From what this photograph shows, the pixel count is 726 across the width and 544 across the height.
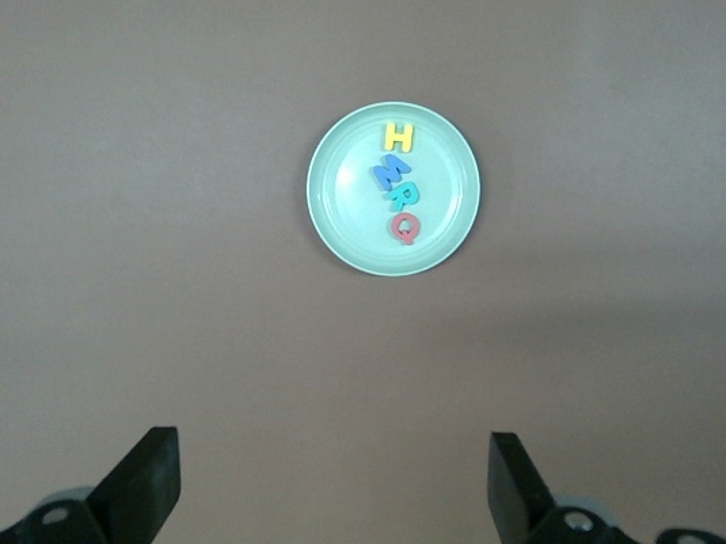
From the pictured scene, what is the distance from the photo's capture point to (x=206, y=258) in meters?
0.642

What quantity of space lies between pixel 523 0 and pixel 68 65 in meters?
0.537

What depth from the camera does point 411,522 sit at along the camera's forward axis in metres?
0.687

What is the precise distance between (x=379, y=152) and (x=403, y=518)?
18.39 inches

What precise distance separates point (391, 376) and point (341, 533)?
8.76 inches

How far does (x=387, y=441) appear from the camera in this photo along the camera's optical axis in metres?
0.672

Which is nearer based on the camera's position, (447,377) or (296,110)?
(296,110)

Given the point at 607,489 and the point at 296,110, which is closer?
the point at 296,110

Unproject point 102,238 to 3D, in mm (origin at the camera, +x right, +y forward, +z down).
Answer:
(-317, 640, -41)

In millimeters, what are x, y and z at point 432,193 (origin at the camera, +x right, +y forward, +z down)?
(82, 621, -93)

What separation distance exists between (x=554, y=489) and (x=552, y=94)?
1.620ft

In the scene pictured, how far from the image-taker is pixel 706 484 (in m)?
0.677

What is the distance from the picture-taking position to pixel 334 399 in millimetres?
665

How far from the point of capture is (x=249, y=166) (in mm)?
626

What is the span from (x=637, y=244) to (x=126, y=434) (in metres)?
0.680

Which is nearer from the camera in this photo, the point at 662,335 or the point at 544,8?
the point at 544,8

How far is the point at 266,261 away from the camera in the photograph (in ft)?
2.105

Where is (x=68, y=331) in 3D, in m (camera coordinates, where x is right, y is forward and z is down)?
(-0.367, 0.656, 0.074)

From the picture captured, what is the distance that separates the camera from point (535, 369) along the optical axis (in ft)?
2.152

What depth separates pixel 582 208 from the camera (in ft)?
2.058

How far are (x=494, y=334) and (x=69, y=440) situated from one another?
55.5cm
